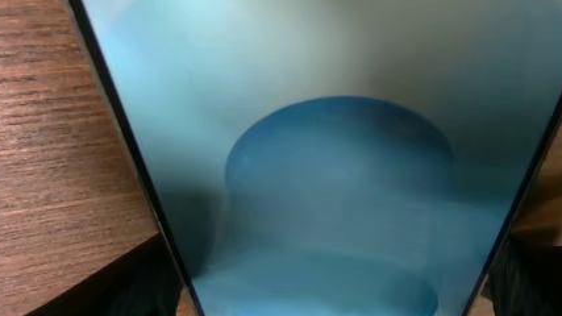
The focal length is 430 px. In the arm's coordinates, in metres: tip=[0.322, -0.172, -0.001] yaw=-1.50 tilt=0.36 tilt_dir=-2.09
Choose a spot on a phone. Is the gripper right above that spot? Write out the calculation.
Phone: pixel (340, 49)
Where the gripper would land: (338, 252)
Error right in the picture ≈ -0.001 m
Error up in the picture ≈ 0.054 m
Picture right, in the arm's axes = (cos(yaw), sin(yaw)) = (cos(-1.50), sin(-1.50)) = (0.071, -0.997)
Picture up, in the arm's axes = (-sin(yaw), cos(yaw)) = (0.997, 0.071)
Move = error right · picture right + error up · picture up = -0.001 · (0.071, -0.997) + 0.054 · (0.997, 0.071) = (0.054, 0.005) m
New position = tip + move = (0.322, -0.172) + (0.054, 0.005) = (0.376, -0.167) m
Distance to move = √(0.054² + 0.005²) = 0.054 m
Lined up (within 0.02 m)? 0.054 ≥ 0.02, so no
